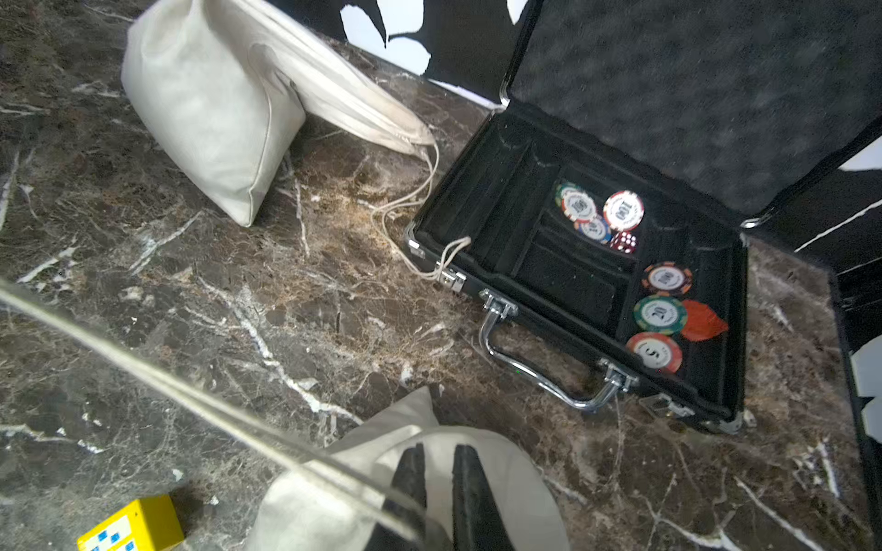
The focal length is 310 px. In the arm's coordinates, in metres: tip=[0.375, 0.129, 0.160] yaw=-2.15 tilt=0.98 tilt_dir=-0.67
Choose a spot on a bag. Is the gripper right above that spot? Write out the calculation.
Bag: pixel (228, 70)
Where the gripper would land: (408, 464)
Offset right in the image ≈ -0.149 m
Offset up in the image ≈ 0.226 m
Image right, in the arm's axes = (cos(yaw), sin(yaw)) = (cos(-2.15), sin(-2.15)) = (-0.547, -0.837)
Image up, in the arm's axes = (-sin(yaw), cos(yaw)) = (0.837, -0.547)
Move = offset right × image right + offset up × image up = -0.149 × (-0.547, -0.837) + 0.226 × (0.837, -0.547) = (0.271, 0.001) m
New position = tip + move = (0.375, 0.129) + (0.271, 0.001) = (0.646, 0.130) m
Length of the move = √(0.271² + 0.001²) = 0.271 m
Lined up (within 0.02 m)? 0.271 ≥ 0.02, so no
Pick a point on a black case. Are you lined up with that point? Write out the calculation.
Black case: pixel (675, 102)
Where the gripper would land: (408, 464)
Offset right in the image ≈ 0.231 m
Offset up in the image ≈ 0.284 m
Image right, in the arm's axes = (cos(yaw), sin(yaw)) = (cos(-2.15), sin(-2.15)) = (-0.547, -0.837)
Image up, in the arm's axes = (-sin(yaw), cos(yaw)) = (0.837, -0.547)
Move = offset right × image right + offset up × image up = 0.231 × (-0.547, -0.837) + 0.284 × (0.837, -0.547) = (0.111, -0.349) m
New position = tip + move = (0.375, 0.129) + (0.111, -0.349) = (0.486, -0.220) m
Length of the move = √(0.111² + (-0.349)²) = 0.366 m
Lined up (within 0.02 m)? 0.366 ≥ 0.02, so no
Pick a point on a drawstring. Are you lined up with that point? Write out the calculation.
Drawstring: pixel (405, 201)
Where the gripper would land: (408, 464)
Offset right in the image ≈ -0.016 m
Offset up in the image ≈ 0.222 m
Image right, in the arm's axes = (cos(yaw), sin(yaw)) = (cos(-2.15), sin(-2.15)) = (-0.547, -0.837)
Image up, in the arm's axes = (-sin(yaw), cos(yaw)) = (0.837, -0.547)
Move = offset right × image right + offset up × image up = -0.016 × (-0.547, -0.837) + 0.222 × (0.837, -0.547) = (0.195, -0.108) m
New position = tip + move = (0.375, 0.129) + (0.195, -0.108) = (0.570, 0.021) m
Length of the move = √(0.195² + (-0.108)²) = 0.223 m
Lined up (within 0.02 m)? 0.223 ≥ 0.02, so no
